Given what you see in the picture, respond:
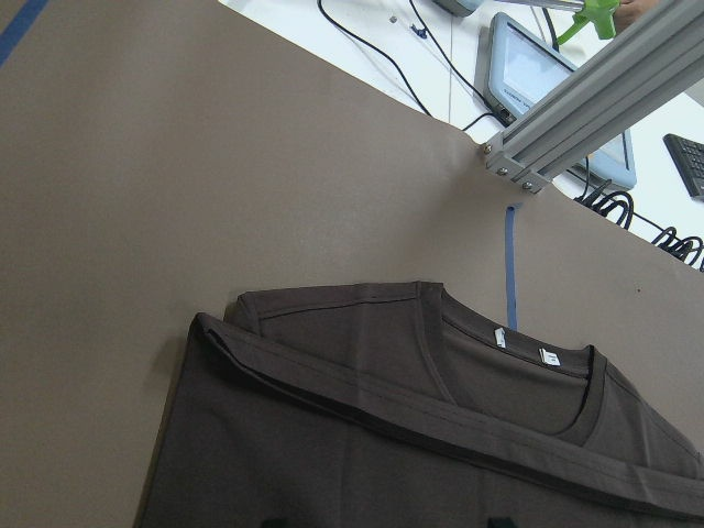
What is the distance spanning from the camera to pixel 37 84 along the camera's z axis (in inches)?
11.80

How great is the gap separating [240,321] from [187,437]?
7.1 cm

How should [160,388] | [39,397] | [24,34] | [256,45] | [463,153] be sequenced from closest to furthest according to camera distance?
[39,397]
[160,388]
[24,34]
[256,45]
[463,153]

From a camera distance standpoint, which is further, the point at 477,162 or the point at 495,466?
the point at 477,162

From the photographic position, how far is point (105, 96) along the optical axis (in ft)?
1.046

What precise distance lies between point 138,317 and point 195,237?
0.200 ft

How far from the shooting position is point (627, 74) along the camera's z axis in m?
0.385

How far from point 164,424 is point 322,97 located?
279 millimetres

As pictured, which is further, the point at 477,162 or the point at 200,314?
the point at 477,162

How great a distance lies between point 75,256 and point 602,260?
48.1cm

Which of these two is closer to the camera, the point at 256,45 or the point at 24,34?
the point at 24,34

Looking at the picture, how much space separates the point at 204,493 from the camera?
255 millimetres

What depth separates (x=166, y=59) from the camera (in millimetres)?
354

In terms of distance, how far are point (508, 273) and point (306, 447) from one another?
24.3cm

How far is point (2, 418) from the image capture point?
22.7cm

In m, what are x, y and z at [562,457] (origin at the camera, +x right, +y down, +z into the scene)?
(0.157, 0.142, 0.382)

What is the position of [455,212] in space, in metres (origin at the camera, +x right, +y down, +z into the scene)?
(0.089, -0.047, 0.441)

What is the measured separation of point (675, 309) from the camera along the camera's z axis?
1.861ft

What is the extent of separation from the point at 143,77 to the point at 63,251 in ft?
0.450

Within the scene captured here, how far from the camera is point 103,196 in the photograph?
0.293 metres

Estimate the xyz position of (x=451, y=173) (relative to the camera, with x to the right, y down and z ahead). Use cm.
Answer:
(8.9, -8.4, 46.1)

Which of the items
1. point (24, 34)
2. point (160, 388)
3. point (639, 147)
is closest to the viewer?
point (160, 388)

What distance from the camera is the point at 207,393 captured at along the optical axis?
0.276 m
